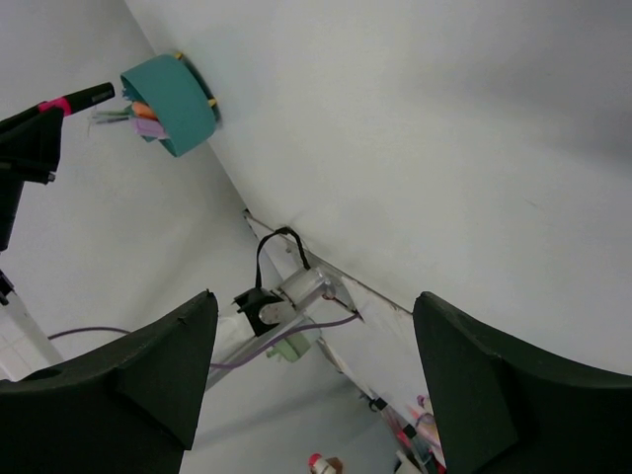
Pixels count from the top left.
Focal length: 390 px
Determine whether pixel 402,196 is positioned at a distance of less than 8 inches from the camera. Answer yes or no.
Answer:
No
Less than 40 inches from the camera: is that where pixel 274,300 is? Answer yes or no.
Answer:
Yes
Pixel 401,188 — depth? Don't use digits.
Answer:
Fourteen inches
Tell me how far into the scene pixel 85,205 sits, measured from the camera. Don't use digits.
Answer:
Thirty-two inches
How far does the camera sit from pixel 572,200? Don't use digits.
Answer:
Nine inches
How far back from the lens is pixel 454,374? Don't use digits.
Answer:
Four inches
depth from camera for pixel 49,313
Don't use digits.
Answer:
Thirty-three inches
